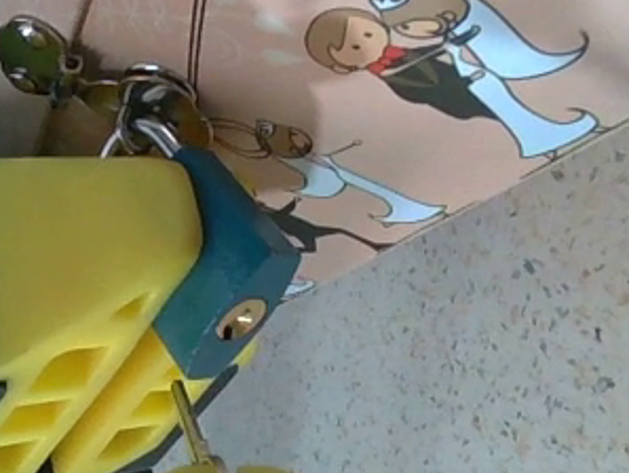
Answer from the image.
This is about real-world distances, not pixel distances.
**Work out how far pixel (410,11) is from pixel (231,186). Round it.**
Approx. 0.03 meters

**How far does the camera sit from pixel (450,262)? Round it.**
Approx. 0.27 meters

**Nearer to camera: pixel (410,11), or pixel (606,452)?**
Pixel (410,11)

